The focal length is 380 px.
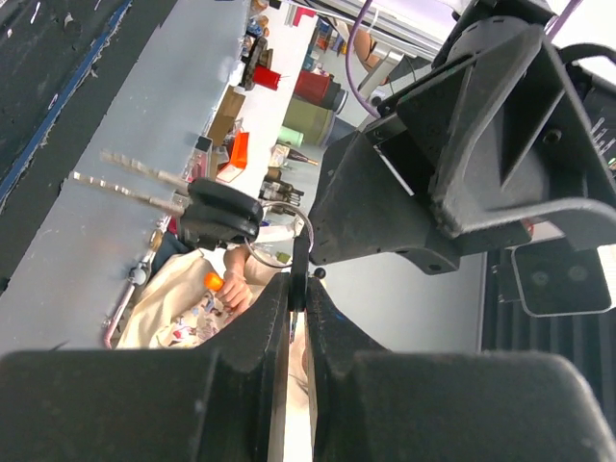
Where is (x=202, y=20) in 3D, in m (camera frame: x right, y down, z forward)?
(-0.130, -0.284, 0.497)

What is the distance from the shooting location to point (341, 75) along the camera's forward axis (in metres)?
3.157

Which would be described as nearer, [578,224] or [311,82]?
[578,224]

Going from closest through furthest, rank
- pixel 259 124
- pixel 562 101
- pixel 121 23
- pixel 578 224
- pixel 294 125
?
1. pixel 562 101
2. pixel 578 224
3. pixel 121 23
4. pixel 259 124
5. pixel 294 125

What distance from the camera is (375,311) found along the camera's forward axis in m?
2.847

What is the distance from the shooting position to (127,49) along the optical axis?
310 millimetres

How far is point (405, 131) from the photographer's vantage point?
188 mm

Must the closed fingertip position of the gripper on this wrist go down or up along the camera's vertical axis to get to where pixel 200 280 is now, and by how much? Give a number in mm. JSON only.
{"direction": "down", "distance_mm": 99}

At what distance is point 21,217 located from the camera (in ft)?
0.796

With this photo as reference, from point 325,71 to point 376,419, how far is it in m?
3.380

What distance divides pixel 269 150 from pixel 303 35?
1017mm

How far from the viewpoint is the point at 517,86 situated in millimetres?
135

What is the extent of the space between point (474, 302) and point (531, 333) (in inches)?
18.69

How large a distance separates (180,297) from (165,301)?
0.041 metres

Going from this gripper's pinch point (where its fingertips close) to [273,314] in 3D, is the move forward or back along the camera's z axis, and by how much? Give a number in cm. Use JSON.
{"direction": "back", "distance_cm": 5.0}

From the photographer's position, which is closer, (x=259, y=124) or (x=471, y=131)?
(x=471, y=131)

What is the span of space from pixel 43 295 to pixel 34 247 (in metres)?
0.063

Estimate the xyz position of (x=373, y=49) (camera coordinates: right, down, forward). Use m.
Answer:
(0.146, -0.368, 0.746)

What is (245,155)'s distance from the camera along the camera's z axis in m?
2.292

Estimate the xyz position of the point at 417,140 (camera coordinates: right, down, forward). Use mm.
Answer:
(54, -44, 175)

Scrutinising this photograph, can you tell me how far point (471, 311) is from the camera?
10.116ft

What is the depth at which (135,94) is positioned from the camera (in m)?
0.358

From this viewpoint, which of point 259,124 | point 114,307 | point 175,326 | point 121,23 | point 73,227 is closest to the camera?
point 121,23

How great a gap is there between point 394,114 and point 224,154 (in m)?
2.035

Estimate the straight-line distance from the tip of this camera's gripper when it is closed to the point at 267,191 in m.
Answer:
2.468

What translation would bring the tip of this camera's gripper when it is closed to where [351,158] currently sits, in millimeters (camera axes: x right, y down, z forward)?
(24, -51, 17)

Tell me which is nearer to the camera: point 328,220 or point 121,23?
point 328,220
